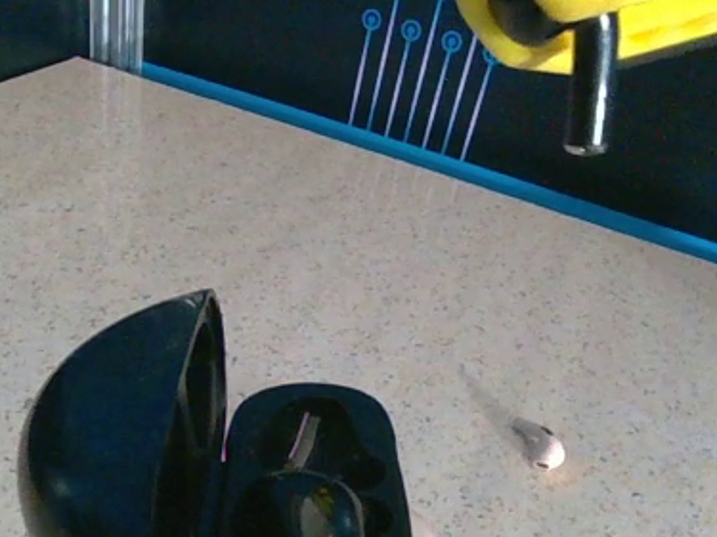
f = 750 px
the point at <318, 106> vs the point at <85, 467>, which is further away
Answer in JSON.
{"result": "point at <318, 106>"}
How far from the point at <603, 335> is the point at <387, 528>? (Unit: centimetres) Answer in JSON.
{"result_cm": 42.0}
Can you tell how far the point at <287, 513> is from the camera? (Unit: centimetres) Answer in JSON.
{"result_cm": 6.3}
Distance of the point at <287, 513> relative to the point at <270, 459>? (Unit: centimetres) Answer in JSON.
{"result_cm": 2.1}
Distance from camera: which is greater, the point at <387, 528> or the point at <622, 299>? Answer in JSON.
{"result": "point at <622, 299>"}
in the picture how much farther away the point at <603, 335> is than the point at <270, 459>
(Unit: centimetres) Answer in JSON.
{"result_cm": 38.5}
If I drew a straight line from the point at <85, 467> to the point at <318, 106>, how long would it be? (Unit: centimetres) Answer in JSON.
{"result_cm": 67.9}
